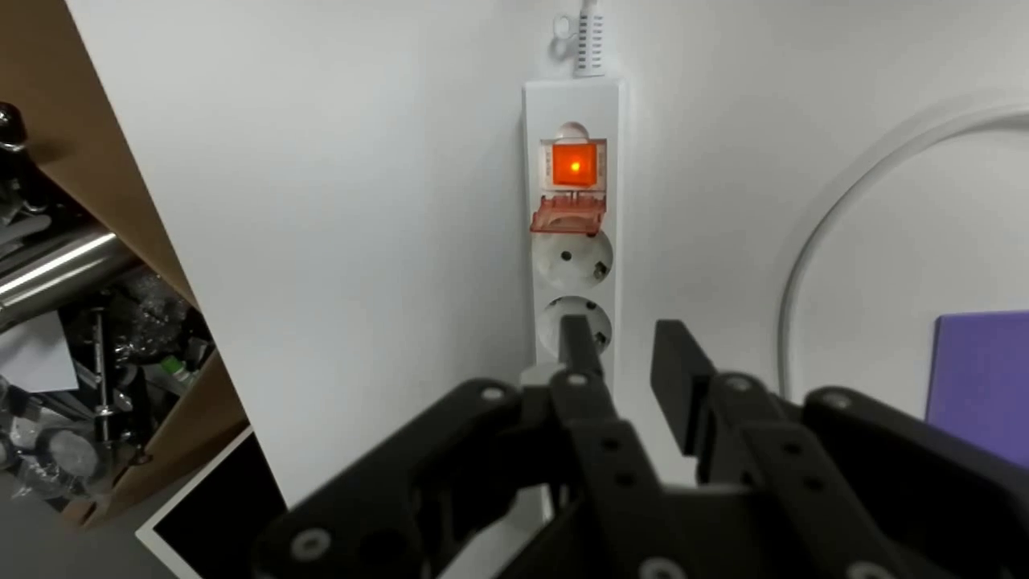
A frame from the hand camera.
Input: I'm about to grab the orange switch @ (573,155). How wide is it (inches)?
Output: 0.8 inches.
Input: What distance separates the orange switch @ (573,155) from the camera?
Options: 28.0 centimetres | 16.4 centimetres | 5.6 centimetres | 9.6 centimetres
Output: 28.0 centimetres
